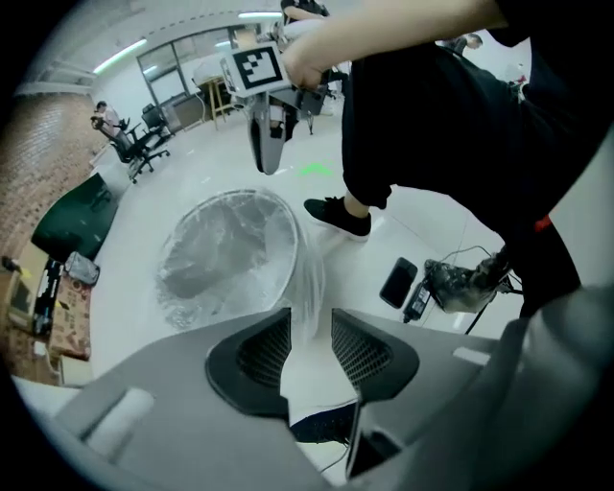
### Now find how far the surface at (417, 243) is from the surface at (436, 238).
11.7 centimetres.

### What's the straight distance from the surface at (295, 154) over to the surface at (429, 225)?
86.9 centimetres.

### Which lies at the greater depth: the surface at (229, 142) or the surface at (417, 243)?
The surface at (229, 142).

